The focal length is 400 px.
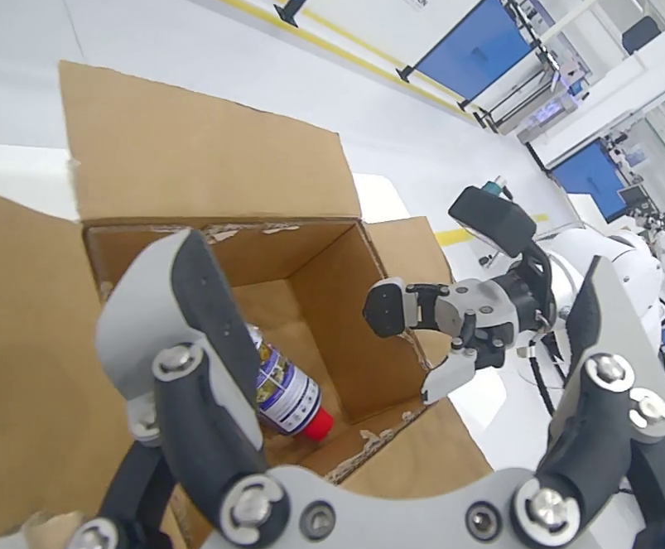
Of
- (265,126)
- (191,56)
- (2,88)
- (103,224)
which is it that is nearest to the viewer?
(103,224)

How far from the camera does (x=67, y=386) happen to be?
228mm

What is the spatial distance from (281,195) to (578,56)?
6263 mm

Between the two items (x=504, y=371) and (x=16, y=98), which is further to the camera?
(x=504, y=371)

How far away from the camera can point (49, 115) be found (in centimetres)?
118.5

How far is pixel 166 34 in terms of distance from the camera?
1679 millimetres

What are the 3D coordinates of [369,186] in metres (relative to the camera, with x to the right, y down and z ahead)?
(0.085, -0.200, 0.893)

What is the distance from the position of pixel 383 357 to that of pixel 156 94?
0.359m

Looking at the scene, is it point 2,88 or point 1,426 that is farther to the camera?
point 2,88

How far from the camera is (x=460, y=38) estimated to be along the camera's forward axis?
3096 mm

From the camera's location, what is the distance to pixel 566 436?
0.227 feet

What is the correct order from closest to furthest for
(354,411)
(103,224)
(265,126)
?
(103,224), (265,126), (354,411)

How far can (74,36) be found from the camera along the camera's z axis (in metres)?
1.367

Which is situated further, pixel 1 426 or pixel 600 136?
pixel 600 136

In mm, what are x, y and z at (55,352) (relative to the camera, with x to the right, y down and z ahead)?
(-142, 40, 229)

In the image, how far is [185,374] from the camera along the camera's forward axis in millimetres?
82

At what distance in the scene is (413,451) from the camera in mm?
375

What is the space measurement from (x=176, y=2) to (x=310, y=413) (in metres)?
2.080

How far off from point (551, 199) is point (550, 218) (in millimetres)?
698

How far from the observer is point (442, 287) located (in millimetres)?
357

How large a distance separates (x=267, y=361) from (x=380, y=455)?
0.149 m

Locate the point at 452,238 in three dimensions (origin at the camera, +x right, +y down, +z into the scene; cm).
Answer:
(81.7, -24.6, 261.1)

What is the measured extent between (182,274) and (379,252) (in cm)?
41.4
